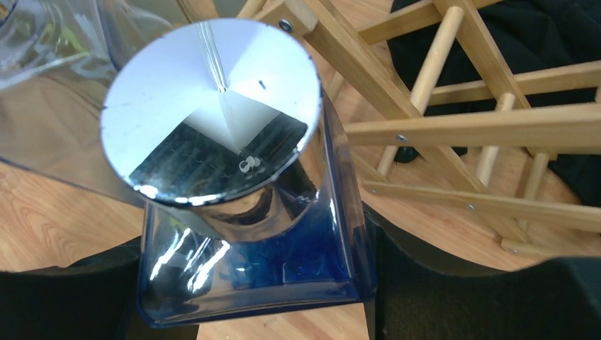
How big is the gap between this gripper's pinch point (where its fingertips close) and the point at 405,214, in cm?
23.0

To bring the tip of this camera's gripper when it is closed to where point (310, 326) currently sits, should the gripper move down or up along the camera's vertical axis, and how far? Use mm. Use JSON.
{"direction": "down", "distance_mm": 144}

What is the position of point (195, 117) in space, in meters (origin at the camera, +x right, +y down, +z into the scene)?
(-0.020, -0.010, 0.060)

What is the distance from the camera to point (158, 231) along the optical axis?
8.6cm

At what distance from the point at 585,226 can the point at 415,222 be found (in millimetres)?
144

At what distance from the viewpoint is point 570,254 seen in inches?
12.13

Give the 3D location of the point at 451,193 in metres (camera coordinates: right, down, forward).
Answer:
(0.134, 0.022, 0.264)

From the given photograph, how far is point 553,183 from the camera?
1.087 ft

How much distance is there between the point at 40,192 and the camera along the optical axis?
0.394 m

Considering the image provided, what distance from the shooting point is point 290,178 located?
61 millimetres

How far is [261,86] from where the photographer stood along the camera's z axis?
0.062m

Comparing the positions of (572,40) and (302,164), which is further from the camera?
(572,40)

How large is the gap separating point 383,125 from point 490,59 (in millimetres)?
128

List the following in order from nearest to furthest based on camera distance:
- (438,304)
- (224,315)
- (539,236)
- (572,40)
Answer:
(438,304) → (224,315) → (572,40) → (539,236)

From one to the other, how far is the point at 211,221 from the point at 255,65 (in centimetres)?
3.4

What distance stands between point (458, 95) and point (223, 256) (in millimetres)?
314

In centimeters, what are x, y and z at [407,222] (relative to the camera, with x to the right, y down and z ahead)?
(12.1, 6.0, 33.6)

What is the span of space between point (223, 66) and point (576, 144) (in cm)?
15.8

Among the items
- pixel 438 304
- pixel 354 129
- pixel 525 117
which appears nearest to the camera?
pixel 438 304

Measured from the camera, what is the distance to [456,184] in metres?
0.255

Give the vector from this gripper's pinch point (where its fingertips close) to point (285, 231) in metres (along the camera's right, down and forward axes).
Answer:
(0.003, -0.002, -0.067)

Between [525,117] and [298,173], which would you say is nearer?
[298,173]

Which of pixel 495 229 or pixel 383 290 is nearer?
pixel 383 290

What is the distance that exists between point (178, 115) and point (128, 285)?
4.1 cm

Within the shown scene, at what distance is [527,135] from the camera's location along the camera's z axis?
14.5 cm

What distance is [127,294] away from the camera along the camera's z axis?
0.069 metres

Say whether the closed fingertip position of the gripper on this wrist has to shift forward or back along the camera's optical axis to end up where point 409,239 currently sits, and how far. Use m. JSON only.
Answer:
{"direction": "back", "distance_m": 0.054}
